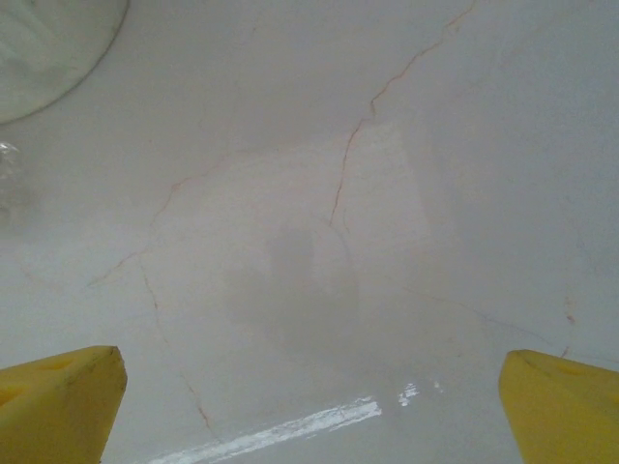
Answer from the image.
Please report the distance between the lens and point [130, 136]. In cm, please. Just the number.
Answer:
24.1
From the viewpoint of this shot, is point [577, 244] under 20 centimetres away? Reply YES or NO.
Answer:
NO
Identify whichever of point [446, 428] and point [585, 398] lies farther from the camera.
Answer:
point [446, 428]
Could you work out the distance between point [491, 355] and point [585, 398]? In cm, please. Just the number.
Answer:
19.9
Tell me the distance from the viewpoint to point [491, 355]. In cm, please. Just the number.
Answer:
24.6
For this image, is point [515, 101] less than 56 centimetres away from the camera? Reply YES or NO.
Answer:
YES
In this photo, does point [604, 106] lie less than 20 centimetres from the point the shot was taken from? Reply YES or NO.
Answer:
NO
